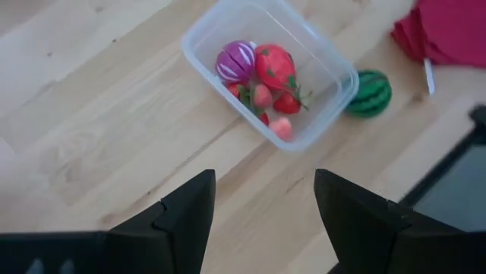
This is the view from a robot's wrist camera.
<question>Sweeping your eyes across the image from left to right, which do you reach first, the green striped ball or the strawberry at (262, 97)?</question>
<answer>The strawberry</answer>
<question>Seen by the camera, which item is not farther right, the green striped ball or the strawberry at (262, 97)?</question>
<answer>The strawberry</answer>
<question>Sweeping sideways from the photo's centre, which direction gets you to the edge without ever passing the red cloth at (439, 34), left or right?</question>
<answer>Left</answer>
